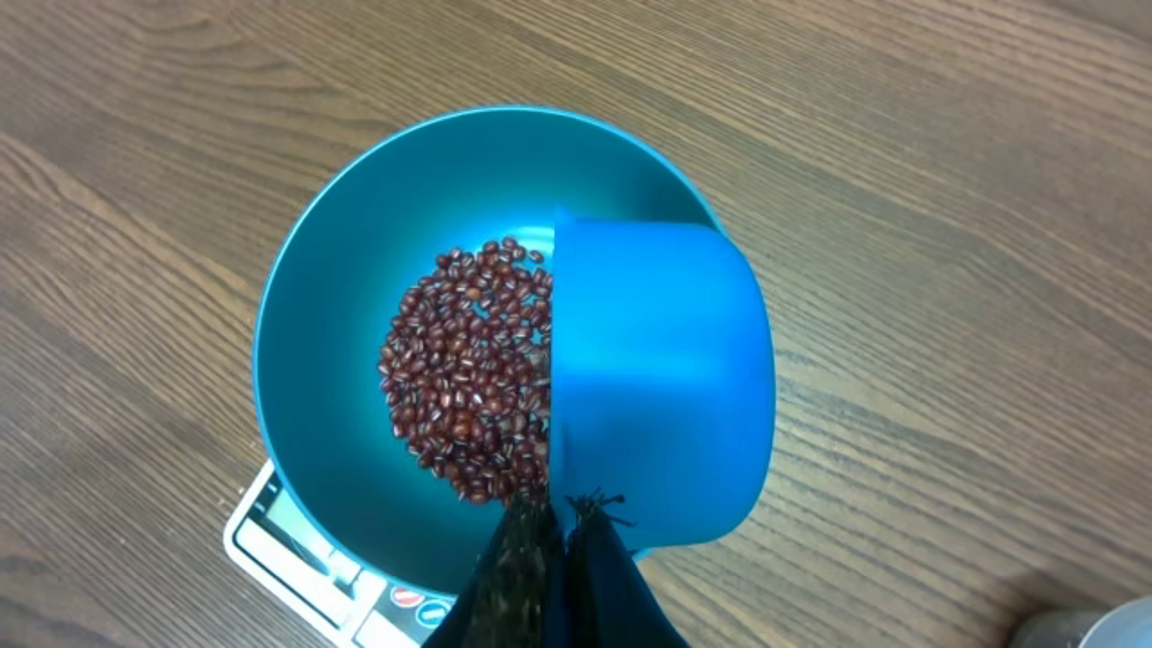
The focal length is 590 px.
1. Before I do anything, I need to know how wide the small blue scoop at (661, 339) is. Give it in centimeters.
approximately 4.4 cm
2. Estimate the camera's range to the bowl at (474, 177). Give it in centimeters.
approximately 23.4 cm
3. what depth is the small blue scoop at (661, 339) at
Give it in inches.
approximately 4.4 in
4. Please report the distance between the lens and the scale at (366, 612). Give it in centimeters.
approximately 25.5 cm
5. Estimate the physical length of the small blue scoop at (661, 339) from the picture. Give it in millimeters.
approximately 68 mm
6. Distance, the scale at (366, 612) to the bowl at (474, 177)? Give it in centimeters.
approximately 19.4 cm
